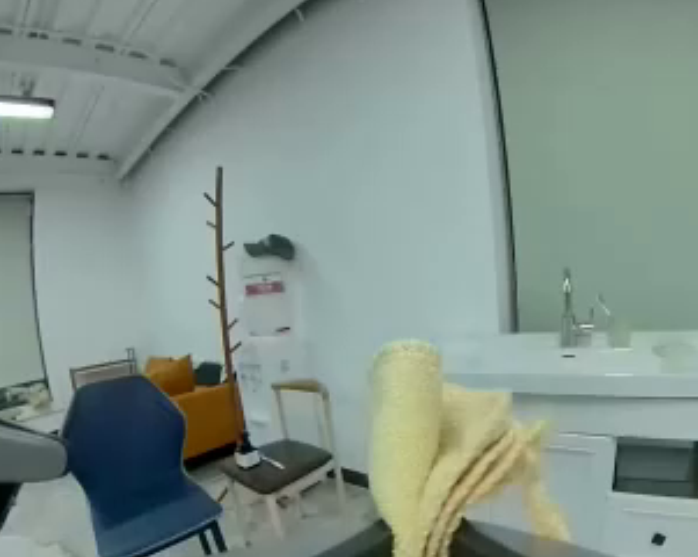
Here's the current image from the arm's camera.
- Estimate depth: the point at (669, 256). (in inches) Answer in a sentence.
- From the lens, the point at (669, 256) is about 36.7 in away.
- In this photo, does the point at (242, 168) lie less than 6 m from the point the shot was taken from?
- yes
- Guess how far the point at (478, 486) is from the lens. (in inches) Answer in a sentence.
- The point at (478, 486) lies at roughly 3.2 in from the camera.
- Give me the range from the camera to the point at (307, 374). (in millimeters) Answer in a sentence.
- In camera coordinates, the point at (307, 374) has a depth of 1895 mm.
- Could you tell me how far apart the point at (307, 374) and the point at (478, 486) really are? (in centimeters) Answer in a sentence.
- The distance from the point at (307, 374) to the point at (478, 486) is 189.2 cm.
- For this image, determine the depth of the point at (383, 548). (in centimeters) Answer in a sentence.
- Measured from the camera, the point at (383, 548) is 7.7 cm away.
